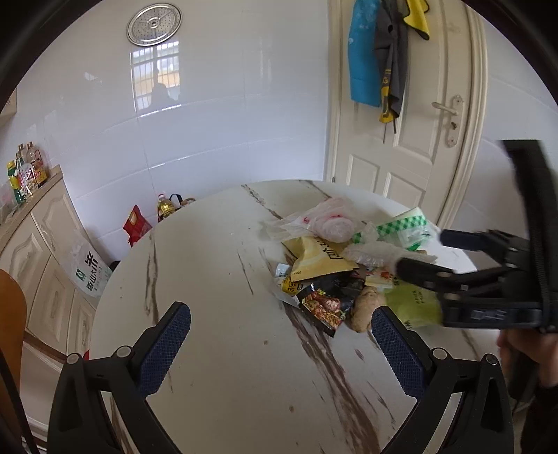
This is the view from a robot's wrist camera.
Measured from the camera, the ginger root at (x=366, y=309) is 19 cm away.
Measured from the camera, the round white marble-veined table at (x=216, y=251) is 30 cm away.
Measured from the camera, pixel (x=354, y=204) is 40 cm away.
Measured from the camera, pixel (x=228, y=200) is 42 cm away.
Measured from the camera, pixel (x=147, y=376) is 6 cm away.
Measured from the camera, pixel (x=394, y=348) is 8 cm away.
